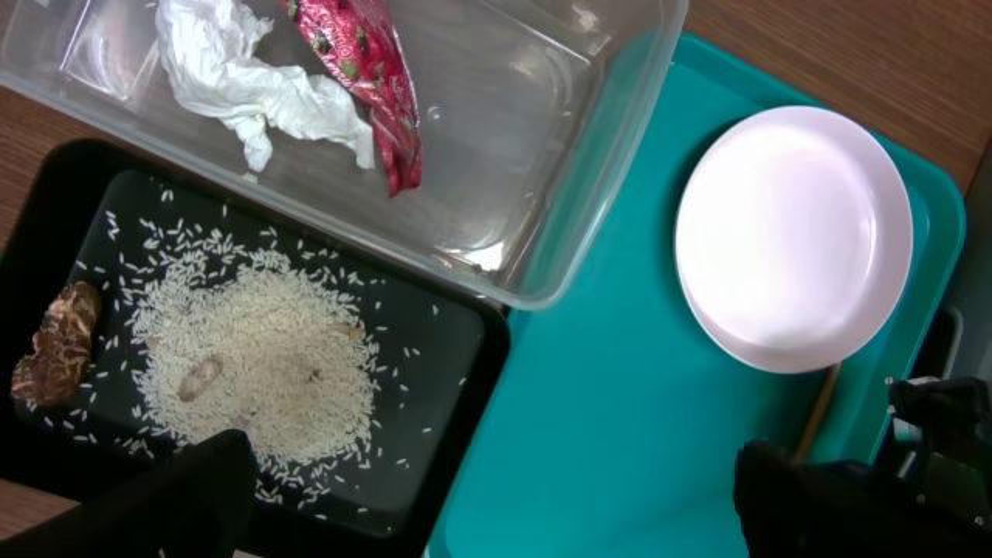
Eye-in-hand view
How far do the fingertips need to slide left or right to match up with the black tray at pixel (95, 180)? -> 23.7 cm to the left
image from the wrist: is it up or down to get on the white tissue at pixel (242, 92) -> Up
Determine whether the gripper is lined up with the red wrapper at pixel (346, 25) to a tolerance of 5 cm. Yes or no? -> No
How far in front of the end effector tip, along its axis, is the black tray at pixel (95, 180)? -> 21.6 cm
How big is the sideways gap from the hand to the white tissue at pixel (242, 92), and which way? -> 13.9 cm to the left
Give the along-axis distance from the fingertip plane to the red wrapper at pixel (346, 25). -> 24.5 cm
